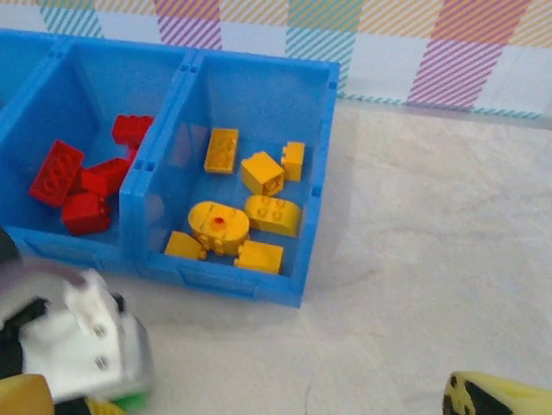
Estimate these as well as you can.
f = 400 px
| the yellow brick at column 263, row 176 lateral offset from jaws | 0.022 metres to the right |
| tool-frame move to the blue tray at column 50, row 95 | 0.205 metres to the left / 0.029 metres up / 0.377 metres forward |
| the yellow brick at column 263, row 176 depth estimate | 0.432 metres |
